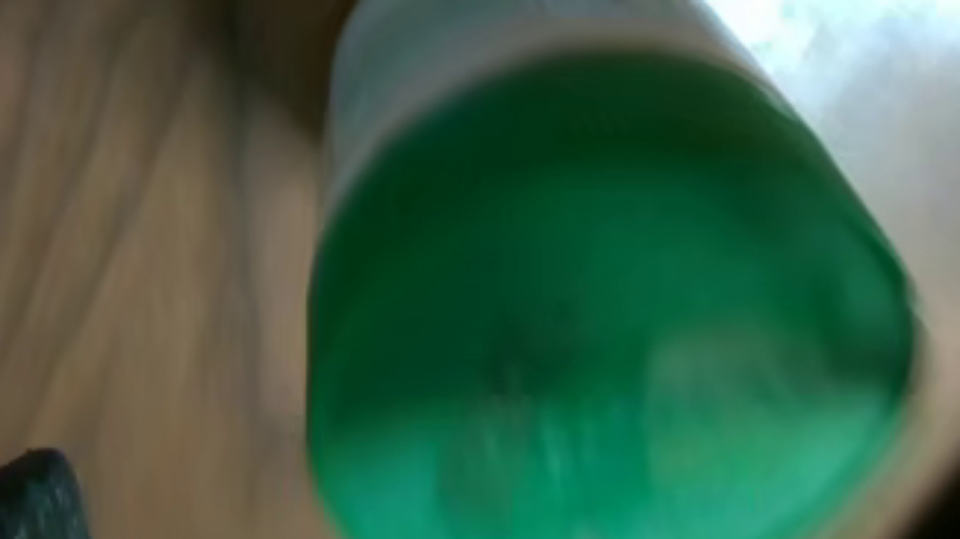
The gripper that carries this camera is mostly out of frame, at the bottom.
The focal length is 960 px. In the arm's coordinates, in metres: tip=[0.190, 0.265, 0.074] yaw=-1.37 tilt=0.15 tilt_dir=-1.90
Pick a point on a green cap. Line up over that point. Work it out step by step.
Green cap: at (613, 316)
Spot straight below the gripper: (547, 509)
Gap right in the picture ≈ 0.006 m
Gap up in the picture ≈ 0.023 m
Picture right, in the arm's axes = (cos(yaw), sin(yaw)) = (cos(-1.37), sin(-1.37)) = (0.199, -0.980)
Picture up, in the arm's axes = (-sin(yaw), cos(yaw)) = (0.980, 0.199)
Move = gap right · picture right + gap up · picture up = 0.006 · (0.199, -0.980) + 0.023 · (0.980, 0.199) = (0.024, -0.001) m
Target = tip + move = (0.190, 0.265) + (0.024, -0.001) = (0.214, 0.264) m
Distance to move = √(0.024² + (-0.001)²) = 0.024 m
Lined up before moving (within 0.02 m)? 0.024 ≥ 0.02, so no
